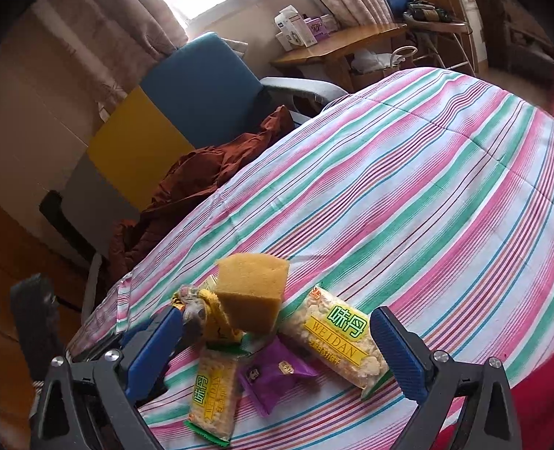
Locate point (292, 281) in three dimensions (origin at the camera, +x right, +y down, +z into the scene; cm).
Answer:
(1.6, 5.7, 22.6)

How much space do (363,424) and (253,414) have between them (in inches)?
4.01

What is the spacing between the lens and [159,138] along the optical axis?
0.765 m

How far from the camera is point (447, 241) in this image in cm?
16.0

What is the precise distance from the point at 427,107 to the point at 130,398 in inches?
17.14

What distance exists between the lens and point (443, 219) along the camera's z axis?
6.83 inches

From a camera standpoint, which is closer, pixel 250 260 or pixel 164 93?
pixel 250 260

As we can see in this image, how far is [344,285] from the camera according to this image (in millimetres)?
195

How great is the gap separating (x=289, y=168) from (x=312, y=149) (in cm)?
5.0

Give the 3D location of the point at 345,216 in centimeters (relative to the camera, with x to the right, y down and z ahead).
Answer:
(7.4, -0.9, 23.6)

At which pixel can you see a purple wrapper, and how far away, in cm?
[277, 375], 14.8 cm

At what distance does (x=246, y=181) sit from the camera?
1.219 ft

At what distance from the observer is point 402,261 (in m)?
0.177

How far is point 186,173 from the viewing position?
0.504 metres

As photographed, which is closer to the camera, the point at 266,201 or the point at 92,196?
the point at 266,201

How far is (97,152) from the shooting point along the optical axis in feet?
2.337

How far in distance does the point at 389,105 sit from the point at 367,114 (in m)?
0.047

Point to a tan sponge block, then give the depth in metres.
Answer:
[253,290], 0.154 metres

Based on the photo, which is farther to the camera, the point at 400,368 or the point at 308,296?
the point at 308,296
